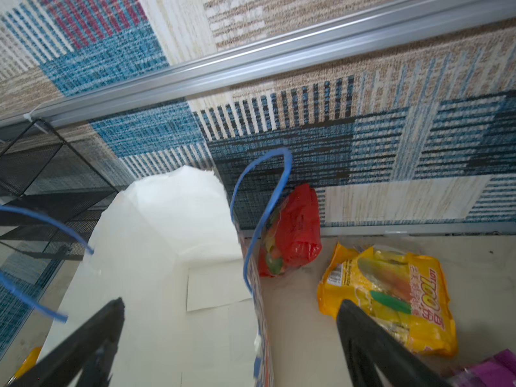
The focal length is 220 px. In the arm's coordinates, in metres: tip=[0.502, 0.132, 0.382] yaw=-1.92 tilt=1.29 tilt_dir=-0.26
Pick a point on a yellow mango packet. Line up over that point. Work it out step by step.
Yellow mango packet: pixel (393, 282)
Spot straight below the gripper: below the image
Gap right in the image ≈ 0.185 m
Gap up in the image ≈ 0.123 m
Image right, in the arm's axes = (cos(yaw), sin(yaw)) = (cos(-1.92), sin(-1.92)) = (-0.342, -0.940)
Image up, in the arm's axes = (-sin(yaw), cos(yaw)) = (0.940, -0.342)
Move = gap right × image right + gap up × image up = 0.185 × (-0.342, -0.940) + 0.123 × (0.940, -0.342) = (0.052, -0.216) m
Goal = tip + move = (0.502, 0.132) + (0.052, -0.216) = (0.554, -0.084) m
Length of the move = √(0.052² + (-0.216)²) = 0.222 m
Lined up before the move (within 0.02 m)? 0.222 ≥ 0.02, so no
